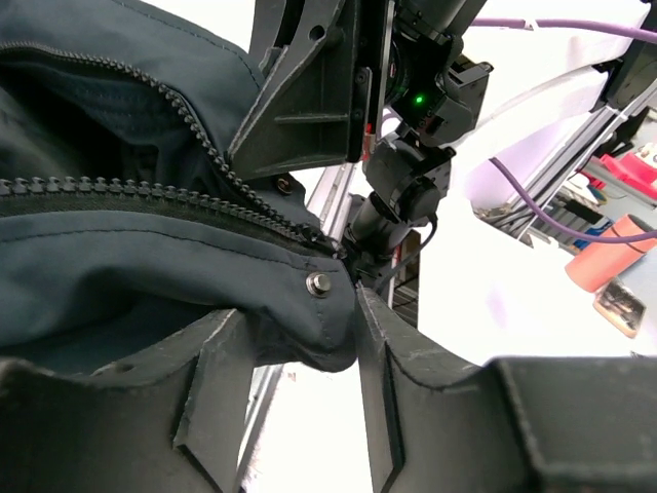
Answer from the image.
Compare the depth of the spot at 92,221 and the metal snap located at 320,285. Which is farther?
the metal snap located at 320,285
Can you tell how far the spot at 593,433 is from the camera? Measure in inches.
~1.2 inches
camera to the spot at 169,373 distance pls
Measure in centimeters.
~7.2 centimeters
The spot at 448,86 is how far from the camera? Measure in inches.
~12.0 inches
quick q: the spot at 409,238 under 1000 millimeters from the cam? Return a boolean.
true
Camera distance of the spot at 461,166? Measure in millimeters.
~424 millimeters
